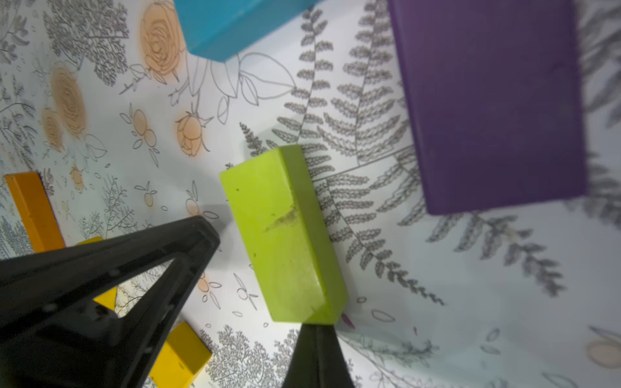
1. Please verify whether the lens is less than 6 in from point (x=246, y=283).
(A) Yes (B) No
(A)
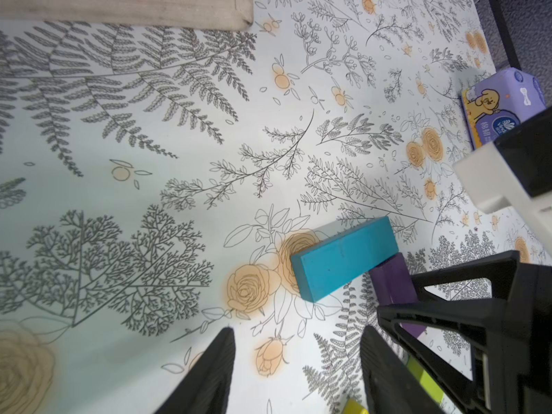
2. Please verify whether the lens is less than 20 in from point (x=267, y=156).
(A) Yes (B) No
(A)
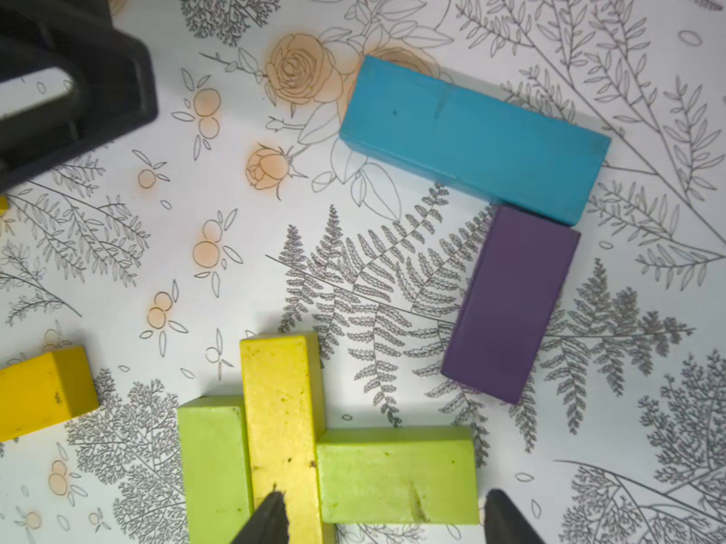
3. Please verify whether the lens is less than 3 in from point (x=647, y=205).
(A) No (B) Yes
(A)
